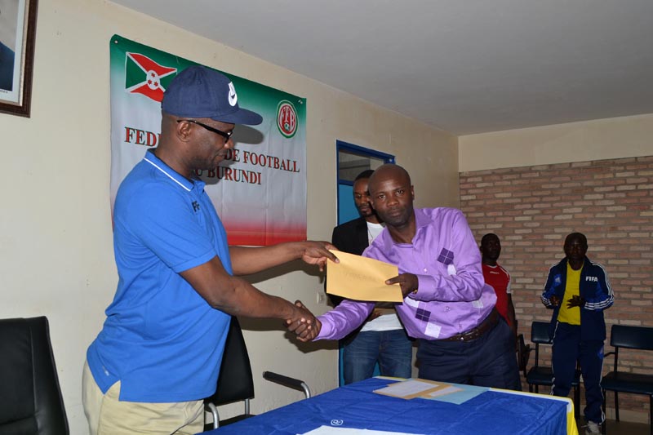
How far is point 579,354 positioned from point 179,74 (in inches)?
217

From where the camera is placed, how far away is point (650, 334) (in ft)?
19.2

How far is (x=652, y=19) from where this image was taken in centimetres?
402

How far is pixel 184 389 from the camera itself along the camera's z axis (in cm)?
188

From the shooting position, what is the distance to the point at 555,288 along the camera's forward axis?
20.4ft

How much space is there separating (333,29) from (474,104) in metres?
2.88

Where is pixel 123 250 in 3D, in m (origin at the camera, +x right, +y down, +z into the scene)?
(-0.71, 0.12, 1.87)

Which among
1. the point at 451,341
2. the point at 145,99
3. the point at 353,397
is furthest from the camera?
the point at 145,99

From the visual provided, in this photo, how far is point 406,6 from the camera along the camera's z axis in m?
3.68

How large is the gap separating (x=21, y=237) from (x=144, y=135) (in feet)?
3.39

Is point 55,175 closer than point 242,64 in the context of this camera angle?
Yes

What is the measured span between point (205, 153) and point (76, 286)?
65.5 inches

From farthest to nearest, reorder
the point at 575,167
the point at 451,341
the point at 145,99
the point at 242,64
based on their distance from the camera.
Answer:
the point at 575,167, the point at 242,64, the point at 145,99, the point at 451,341

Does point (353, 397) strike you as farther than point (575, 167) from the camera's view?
No

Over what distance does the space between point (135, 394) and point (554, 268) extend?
5.62 meters

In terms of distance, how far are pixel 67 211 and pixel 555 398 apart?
2734 mm

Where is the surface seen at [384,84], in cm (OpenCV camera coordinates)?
(59, -135, 546)

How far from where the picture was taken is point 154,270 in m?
1.85

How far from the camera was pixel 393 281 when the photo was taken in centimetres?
240

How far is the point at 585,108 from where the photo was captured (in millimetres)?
6648

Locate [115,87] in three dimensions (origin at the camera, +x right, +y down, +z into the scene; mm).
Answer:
(-1333, -820, 3395)

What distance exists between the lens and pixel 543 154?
7.61 meters

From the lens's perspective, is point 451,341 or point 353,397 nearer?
point 353,397
